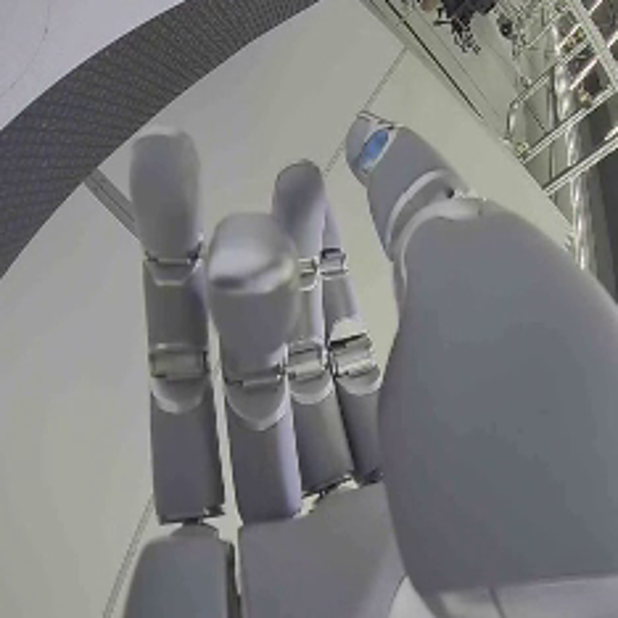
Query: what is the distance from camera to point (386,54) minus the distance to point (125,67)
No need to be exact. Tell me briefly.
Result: The gap is 1.0m.
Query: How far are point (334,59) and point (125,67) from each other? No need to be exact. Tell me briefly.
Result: That's roughly 1.2m.
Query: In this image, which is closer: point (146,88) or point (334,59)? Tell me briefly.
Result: It looks like point (146,88) is nearer.
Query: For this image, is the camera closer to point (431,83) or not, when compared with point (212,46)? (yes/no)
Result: No.
